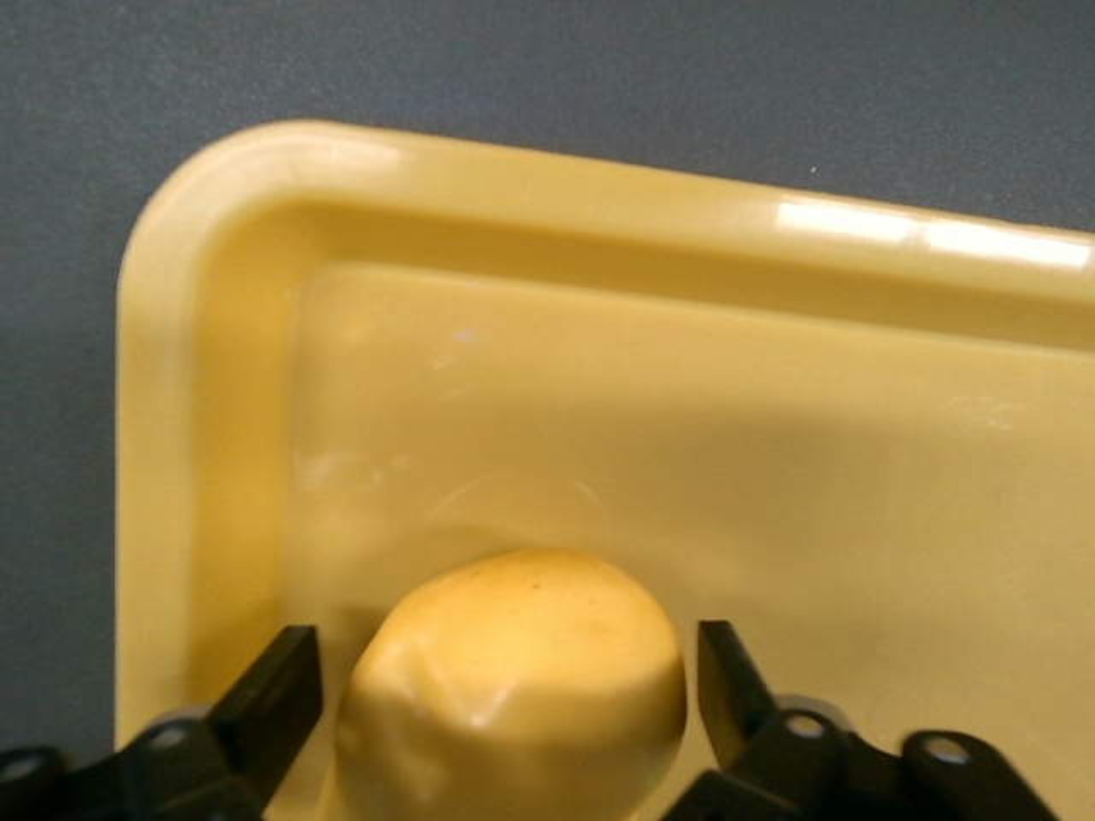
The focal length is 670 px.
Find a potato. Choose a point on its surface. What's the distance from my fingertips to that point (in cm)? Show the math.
Where the fingertips would meet: at (511, 668), depth ≈ 16.4 cm
Potato: at (514, 683), depth ≈ 12.6 cm
Ahead = object depth - fingertip depth = 12.6 - 16.4 = -3.8 cm
Right of the fingertips ≈ 0.3 cm
Down from the fingertips ≈ -1.2 cm
Straight-line distance = √(ahead² + right² + down²) = √((-3.8)² + 0.3² + (-1.2)²) = 4.0 cm
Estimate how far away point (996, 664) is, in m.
0.188
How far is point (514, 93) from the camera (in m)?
0.152
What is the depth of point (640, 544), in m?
0.171
